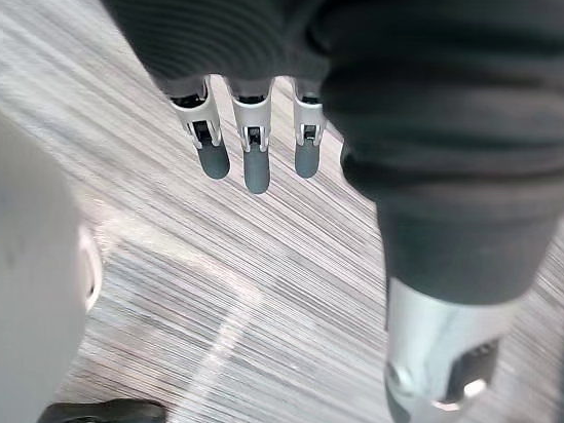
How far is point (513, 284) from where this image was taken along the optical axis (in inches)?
2.23

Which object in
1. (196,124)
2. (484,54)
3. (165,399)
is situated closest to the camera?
(484,54)

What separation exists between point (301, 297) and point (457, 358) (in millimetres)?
574

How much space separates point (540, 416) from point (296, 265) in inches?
37.53

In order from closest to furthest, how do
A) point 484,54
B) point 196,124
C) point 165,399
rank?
point 484,54
point 196,124
point 165,399

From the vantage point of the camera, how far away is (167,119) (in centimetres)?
55.1

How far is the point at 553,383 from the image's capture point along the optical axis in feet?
3.132

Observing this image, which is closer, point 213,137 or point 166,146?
point 213,137

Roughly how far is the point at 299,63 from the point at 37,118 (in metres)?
0.560

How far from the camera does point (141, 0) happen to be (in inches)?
2.43

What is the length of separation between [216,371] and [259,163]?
501 mm

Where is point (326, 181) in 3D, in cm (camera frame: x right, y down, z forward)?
(9.6, -6.6, 67.8)

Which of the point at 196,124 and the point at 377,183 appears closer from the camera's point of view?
the point at 377,183

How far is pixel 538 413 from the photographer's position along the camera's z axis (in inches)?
35.74

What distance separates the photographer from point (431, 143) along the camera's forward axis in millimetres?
50

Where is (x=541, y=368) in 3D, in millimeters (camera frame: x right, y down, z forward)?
(795, 480, 935)

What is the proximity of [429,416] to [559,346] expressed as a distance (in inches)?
51.55

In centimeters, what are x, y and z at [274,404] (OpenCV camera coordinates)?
(-1.4, 36.8, 57.4)

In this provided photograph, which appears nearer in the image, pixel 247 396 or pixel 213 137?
pixel 213 137

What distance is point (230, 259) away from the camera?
57.0 centimetres

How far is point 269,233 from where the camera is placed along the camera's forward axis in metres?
0.608

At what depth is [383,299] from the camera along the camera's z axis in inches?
27.80

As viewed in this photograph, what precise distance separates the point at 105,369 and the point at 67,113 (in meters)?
0.407
